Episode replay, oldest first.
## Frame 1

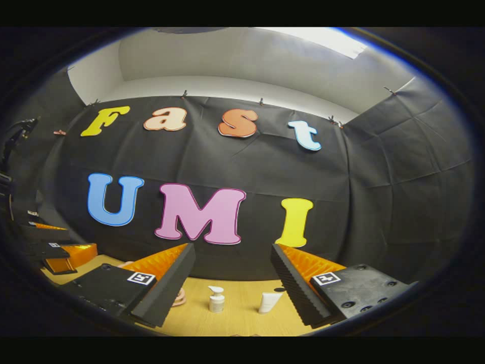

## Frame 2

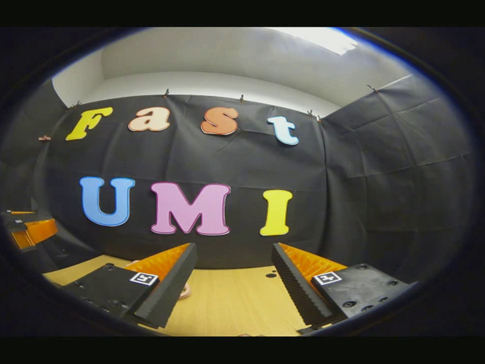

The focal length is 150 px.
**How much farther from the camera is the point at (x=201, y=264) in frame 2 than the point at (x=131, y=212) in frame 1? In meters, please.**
0.113 meters

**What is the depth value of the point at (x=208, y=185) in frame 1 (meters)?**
around 0.627 meters

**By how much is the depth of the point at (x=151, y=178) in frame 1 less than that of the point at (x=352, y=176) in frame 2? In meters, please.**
0.137 meters

